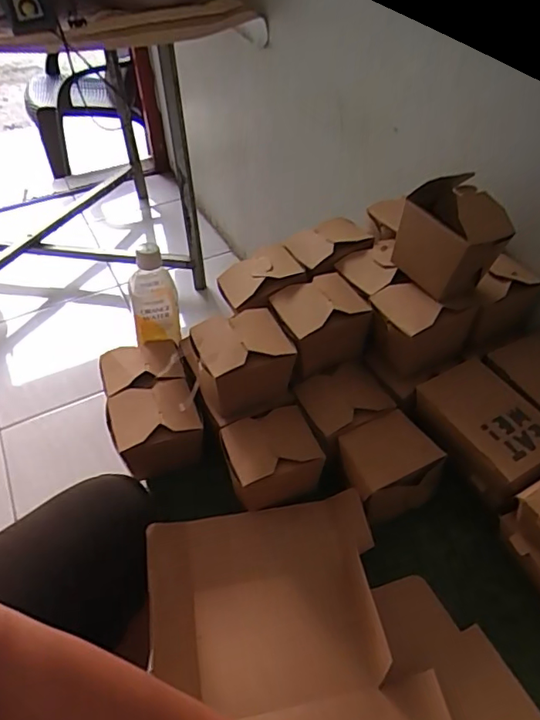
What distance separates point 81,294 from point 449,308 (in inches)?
54.37

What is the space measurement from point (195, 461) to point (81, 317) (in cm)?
128.9

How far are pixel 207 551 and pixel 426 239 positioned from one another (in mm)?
417

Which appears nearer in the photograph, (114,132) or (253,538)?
(253,538)

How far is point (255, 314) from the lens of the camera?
616 mm

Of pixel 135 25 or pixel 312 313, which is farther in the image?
pixel 135 25

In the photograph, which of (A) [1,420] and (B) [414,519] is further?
(A) [1,420]

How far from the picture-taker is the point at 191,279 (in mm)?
1624

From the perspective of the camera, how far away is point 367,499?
1.871 feet

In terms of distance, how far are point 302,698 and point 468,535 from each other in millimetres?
241

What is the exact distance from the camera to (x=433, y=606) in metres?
0.551

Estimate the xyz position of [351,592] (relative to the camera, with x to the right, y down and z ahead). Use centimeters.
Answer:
(8.4, 24.0, 55.8)

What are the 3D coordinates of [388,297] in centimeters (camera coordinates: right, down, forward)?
(14.0, -7.3, 63.9)

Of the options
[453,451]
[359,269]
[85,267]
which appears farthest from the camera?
[85,267]

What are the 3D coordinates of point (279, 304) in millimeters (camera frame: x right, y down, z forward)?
(11, -66, 638)

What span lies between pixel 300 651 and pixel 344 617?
5.5 centimetres

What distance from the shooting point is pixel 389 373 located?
651mm

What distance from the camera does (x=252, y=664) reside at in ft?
1.718

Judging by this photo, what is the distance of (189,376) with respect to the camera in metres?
0.665

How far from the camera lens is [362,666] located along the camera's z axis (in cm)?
51.5

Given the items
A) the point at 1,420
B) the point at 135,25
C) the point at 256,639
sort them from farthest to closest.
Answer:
the point at 1,420 > the point at 135,25 > the point at 256,639

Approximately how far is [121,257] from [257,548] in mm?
1256

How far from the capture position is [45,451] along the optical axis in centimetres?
128.0
